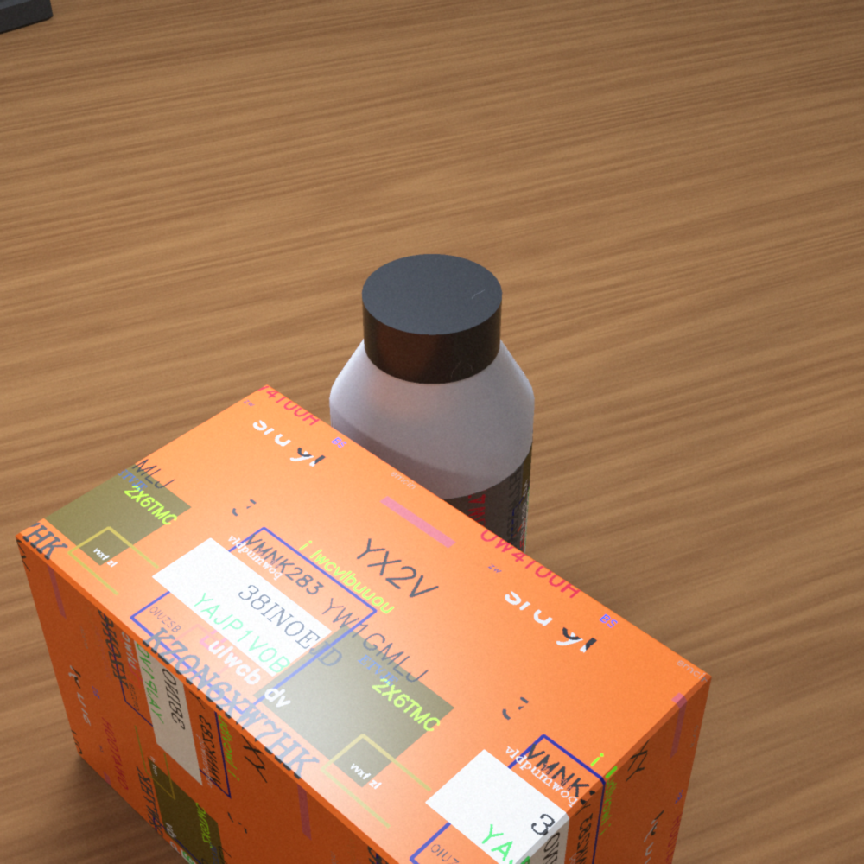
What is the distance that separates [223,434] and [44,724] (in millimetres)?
90

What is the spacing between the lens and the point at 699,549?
359 millimetres

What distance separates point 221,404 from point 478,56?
25.4cm

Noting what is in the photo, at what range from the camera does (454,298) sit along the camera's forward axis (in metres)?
0.28

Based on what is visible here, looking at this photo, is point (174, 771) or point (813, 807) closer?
point (174, 771)

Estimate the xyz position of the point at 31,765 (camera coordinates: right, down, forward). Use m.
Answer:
(-0.092, 0.077, 0.307)

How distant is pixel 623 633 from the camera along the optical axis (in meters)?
0.24

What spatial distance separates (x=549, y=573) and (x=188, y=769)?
7.9cm

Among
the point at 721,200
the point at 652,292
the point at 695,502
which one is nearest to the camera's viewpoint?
the point at 695,502

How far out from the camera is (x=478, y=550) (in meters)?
0.26

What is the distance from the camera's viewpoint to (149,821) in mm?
294

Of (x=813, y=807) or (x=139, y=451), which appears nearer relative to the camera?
(x=813, y=807)

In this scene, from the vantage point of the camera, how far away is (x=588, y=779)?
0.22 meters

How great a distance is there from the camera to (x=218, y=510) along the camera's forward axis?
0.874ft

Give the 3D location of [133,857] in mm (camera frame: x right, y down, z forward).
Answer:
(-65, 92, 289)

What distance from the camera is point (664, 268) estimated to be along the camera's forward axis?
18.18 inches

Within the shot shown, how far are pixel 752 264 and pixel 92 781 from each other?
28.3 cm

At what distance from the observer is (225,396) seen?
409 millimetres

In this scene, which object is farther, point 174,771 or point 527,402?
point 527,402

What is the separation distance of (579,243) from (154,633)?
0.898ft

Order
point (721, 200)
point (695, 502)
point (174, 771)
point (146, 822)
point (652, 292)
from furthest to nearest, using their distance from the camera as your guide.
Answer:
point (721, 200) → point (652, 292) → point (695, 502) → point (146, 822) → point (174, 771)

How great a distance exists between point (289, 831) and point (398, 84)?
399 mm

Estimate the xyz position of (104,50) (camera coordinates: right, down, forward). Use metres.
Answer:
(-0.145, -0.169, 0.592)
